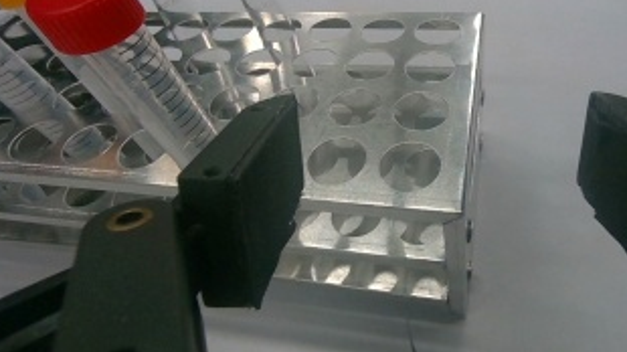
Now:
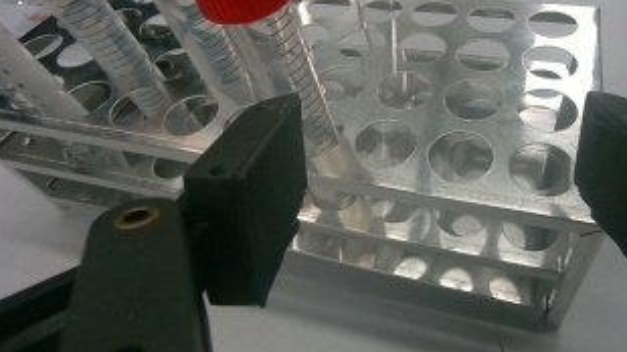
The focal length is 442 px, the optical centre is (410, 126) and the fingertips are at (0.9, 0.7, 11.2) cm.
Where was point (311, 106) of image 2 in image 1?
[189, 123]
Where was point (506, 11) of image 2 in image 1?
[397, 21]
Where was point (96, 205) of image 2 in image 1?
[18, 241]
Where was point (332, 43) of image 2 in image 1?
[232, 64]
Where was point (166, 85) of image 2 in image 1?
[77, 116]
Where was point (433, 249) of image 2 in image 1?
[353, 254]
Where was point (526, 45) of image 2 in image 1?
[412, 52]
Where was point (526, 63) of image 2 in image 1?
[409, 69]
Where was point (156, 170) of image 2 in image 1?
[71, 201]
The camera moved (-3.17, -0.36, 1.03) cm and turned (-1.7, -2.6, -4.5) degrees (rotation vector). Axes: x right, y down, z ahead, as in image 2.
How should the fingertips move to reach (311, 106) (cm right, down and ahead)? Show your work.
In image 1: (189, 123)
Lens distortion: small
With the camera's turn undone = (189, 123) rotated by (1.7, 2.6, 4.5) degrees = (215, 94)
Shift in x = 215 - 311 = -96 px
Pixels from centre = 215 - 410 = -195 px
Depth = (focal length · move right - pixels from centre · move ahead) / shift = (442 · (-3.17) - (-195) · 1.03) / (-96) = (-1401.14 - (-200.85)) / (-96) = -1200.29 / (-96) = 12.5 cm
Right of the camera = (x - centre x) · depth / focal length = (311 - 410) · 12.5 / 442 = -2.8 cm
Down from the camera = (y - centre y) · depth / focal length = (106 - 126) · 12.5 / 442 = -0.6 cm
Offset = (right, down, depth) - fingertips = (-2.8, -0.6, 12.5) - (0.9, 0.7, 11.2) = (-3.7, -1.3, 1.3) cm
Would the fingertips close on that exact spot? no
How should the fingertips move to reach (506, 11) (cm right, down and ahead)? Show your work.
In image 1: (397, 21)
Lens distortion: small
With the camera's turn undone = (397, 21) rotated by (1.7, 2.6, 4.5) degrees = (426, 7)
Shift in x = 426 - 506 = -80 px
Pixels from centre = 426 - 410 = 16 px
Depth = (focal length · move right - pixels from centre · move ahead) / shift = (442 · (-3.17) - 16 · 1.03) / (-80) = (-1401.14 - 16.48) / (-80) = -1417.62 / (-80) = 17.7 cm
Right of the camera = (x - centre x) · depth / focal length = (506 - 410) · 17.7 / 442 = 3.8 cm
Down from the camera = (y - centre y) · depth / focal length = (11 - 126) · 17.7 / 442 = -4.6 cm
Offset = (right, down, depth) - fingertips = (3.8, -4.6, 17.7) - (0.9, 0.7, 11.2) = (2.9, -5.3, 6.5) cm
Would the fingertips close on that exact spot? no
